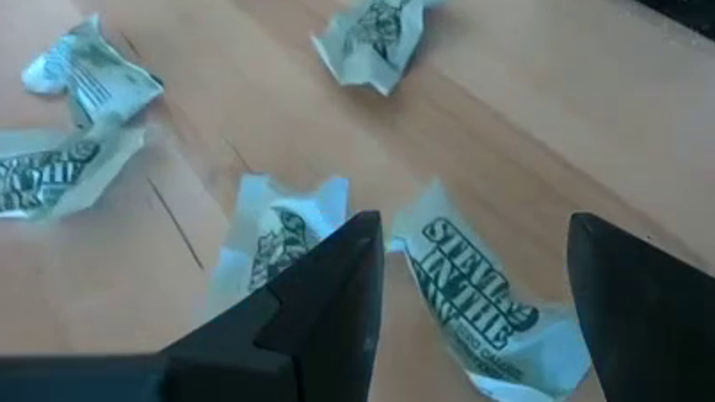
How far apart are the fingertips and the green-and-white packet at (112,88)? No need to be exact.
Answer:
Approx. 13 cm.
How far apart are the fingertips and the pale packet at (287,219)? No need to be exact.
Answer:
Approx. 5 cm.
